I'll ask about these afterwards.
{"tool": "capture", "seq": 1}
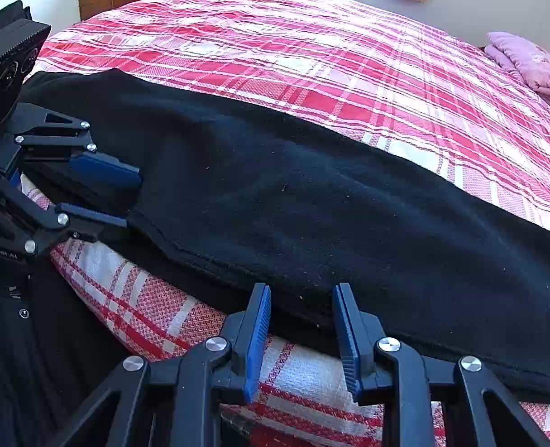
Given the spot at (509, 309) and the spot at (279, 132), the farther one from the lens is the spot at (279, 132).
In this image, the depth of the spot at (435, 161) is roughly 20.4 centimeters.
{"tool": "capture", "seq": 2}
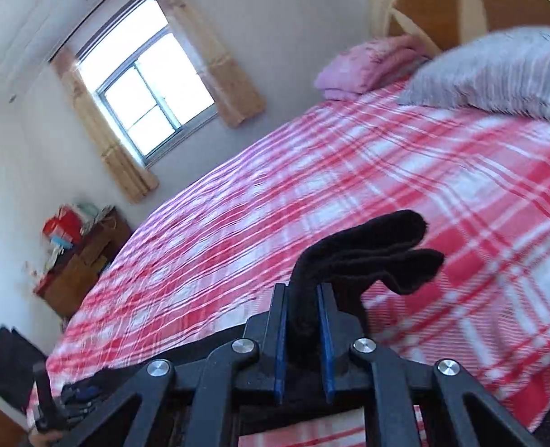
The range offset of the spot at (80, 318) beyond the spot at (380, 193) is 42.2 centimeters.
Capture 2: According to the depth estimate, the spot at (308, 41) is 198.2 centimeters from the camera.
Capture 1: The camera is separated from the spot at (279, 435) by 10.6 centimeters.
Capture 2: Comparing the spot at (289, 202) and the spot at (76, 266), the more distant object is the spot at (76, 266).
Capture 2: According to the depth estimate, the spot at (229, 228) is 67.2 centimeters from the camera.
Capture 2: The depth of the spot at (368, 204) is 38.8 centimeters.
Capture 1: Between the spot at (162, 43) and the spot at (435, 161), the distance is 46.1 centimeters.
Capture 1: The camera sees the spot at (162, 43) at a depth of 38.2 centimeters.
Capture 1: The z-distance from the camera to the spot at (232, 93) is 27.2 centimeters.
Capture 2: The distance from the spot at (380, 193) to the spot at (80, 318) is 106.9 centimeters.
